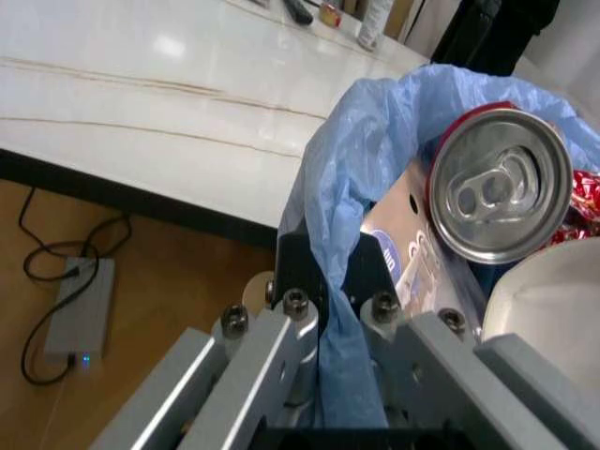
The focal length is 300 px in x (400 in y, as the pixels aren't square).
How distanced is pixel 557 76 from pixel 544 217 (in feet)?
5.10

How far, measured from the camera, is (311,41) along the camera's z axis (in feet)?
2.22

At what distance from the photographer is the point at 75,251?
1014 millimetres

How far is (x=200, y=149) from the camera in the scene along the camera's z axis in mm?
350

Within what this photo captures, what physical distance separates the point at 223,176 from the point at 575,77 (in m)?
1.55

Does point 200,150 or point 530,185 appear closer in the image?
point 530,185

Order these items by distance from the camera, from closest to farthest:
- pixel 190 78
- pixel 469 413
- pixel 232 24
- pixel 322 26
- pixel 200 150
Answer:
1. pixel 469 413
2. pixel 200 150
3. pixel 190 78
4. pixel 232 24
5. pixel 322 26

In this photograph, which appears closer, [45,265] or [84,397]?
[84,397]

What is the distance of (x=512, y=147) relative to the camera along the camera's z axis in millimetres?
147

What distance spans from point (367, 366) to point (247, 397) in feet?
0.14

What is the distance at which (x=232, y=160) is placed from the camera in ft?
1.18

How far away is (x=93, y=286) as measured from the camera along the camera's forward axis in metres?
0.94

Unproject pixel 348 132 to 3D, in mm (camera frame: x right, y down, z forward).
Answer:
(20, -28, 120)

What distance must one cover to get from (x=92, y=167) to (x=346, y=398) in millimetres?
293

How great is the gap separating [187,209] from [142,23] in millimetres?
279

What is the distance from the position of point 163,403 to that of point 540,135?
0.17 meters

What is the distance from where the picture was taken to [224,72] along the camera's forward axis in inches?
18.20

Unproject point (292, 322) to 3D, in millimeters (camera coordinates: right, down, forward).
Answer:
(-1, 21, 86)

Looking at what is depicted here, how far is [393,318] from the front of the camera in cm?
9.1

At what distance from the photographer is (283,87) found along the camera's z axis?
509 mm

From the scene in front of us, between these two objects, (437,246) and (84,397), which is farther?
(84,397)

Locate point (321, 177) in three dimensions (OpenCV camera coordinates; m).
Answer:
(0.009, -0.013, 0.111)

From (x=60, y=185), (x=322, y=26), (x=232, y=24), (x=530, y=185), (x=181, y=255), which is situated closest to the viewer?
(x=530, y=185)
